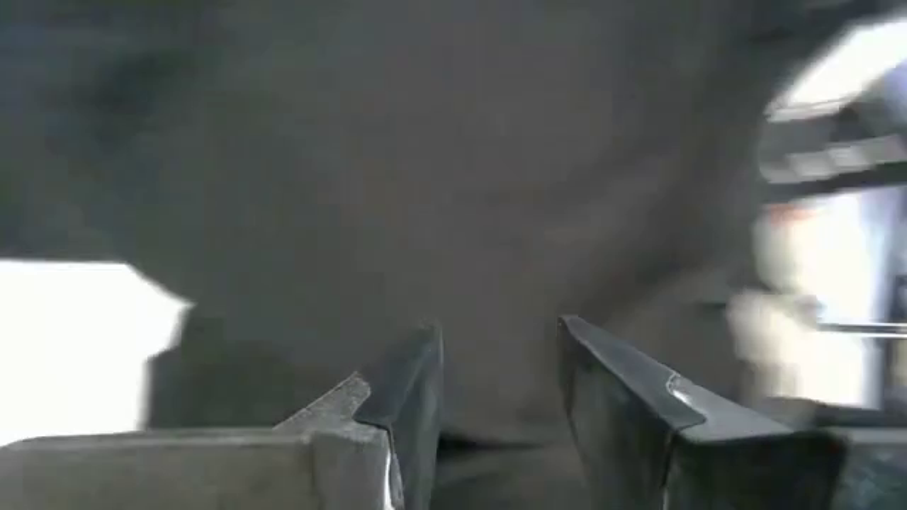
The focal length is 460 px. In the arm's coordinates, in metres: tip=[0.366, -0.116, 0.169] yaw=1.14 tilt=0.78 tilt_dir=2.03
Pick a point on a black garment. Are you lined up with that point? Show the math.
Black garment: at (363, 165)
Spot straight below the gripper: (322, 354)
Gap right in the picture ≈ 0.014 m
Gap up in the picture ≈ 0.104 m
Picture right, in the arm's axes = (cos(yaw), sin(yaw)) = (cos(1.14), sin(1.14)) = (0.418, 0.909)
Picture up, in the arm's axes = (-sin(yaw), cos(yaw)) = (-0.909, 0.418)
Move = gap right × picture right + gap up × picture up = 0.014 × (0.418, 0.909) + 0.104 × (-0.909, 0.418) = (-0.089, 0.056) m
New position = tip + move = (0.366, -0.116) + (-0.089, 0.056) = (0.277, -0.060) m
Distance to move = √((-0.089)² + 0.056²) = 0.105 m
Lined up (within 0.02 m)? 0.105 ≥ 0.02, so no
